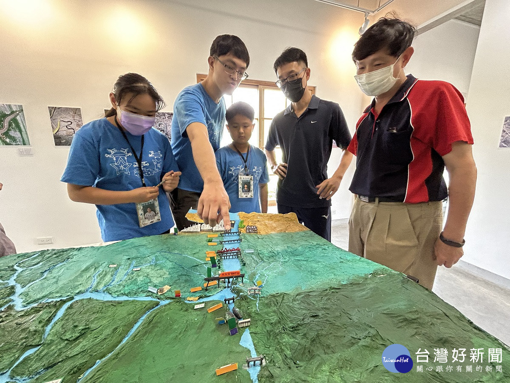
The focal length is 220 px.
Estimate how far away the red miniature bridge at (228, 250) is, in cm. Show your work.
Edges: (216, 252), (240, 249)
True span: about 12.5 cm
Span in pixels = sqrt((240 - 216)^2 + (252 - 249)^2) = 24 px
Distance = focal length * true span / span in pixels = 220 * 12.5 / 24 = 114.6 cm
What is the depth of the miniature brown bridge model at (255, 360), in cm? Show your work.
Edges: (245, 362), (264, 358)
True span: about 4.9 cm
Span in pixels = sqrt((264 - 245)^2 + (362 - 358)^2) = 19 px
Distance = focal length * true span / span in pixels = 220 * 4.9 / 19 = 56.7 cm
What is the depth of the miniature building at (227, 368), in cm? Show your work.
Edges: (215, 372), (237, 365)
True span: about 5.7 cm
Span in pixels = sqrt((237 - 215)^2 + (372 - 365)^2) = 23 px
Distance = focal length * true span / span in pixels = 220 * 5.7 / 23 = 54.5 cm
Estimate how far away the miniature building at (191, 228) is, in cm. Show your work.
Edges: (180, 231), (200, 230)
True span: about 13.0 cm
Span in pixels = sqrt((200 - 180)^2 + (231 - 230)^2) = 20 px
Distance = focal length * true span / span in pixels = 220 * 13.0 / 20 = 143.0 cm
